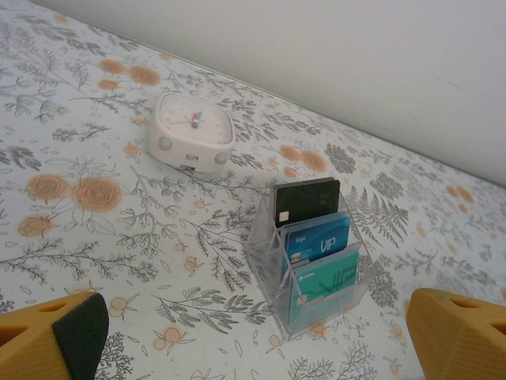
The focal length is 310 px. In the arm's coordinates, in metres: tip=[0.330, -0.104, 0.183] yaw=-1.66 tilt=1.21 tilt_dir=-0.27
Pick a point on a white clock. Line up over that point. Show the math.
White clock: pixel (192, 131)
Going straight down, the gripper lands: below the picture
Error right in the picture ≈ -0.012 m
Error up in the picture ≈ 0.238 m
Picture right, in the arm's axes = (cos(yaw), sin(yaw)) = (cos(-1.66), sin(-1.66)) = (-0.089, -0.996)
Picture up, in the arm's axes = (-sin(yaw), cos(yaw)) = (0.996, -0.089)
Move = error right × picture right + error up × picture up = -0.012 × (-0.089, -0.996) + 0.238 × (0.996, -0.089) = (0.238, -0.009) m
Goal = tip + move = (0.330, -0.104) + (0.238, -0.009) = (0.568, -0.113) m
Distance to move = √(0.238² + (-0.009)²) = 0.238 m
Already lined up (within 0.02 m)? 0.238 ≥ 0.02, so no
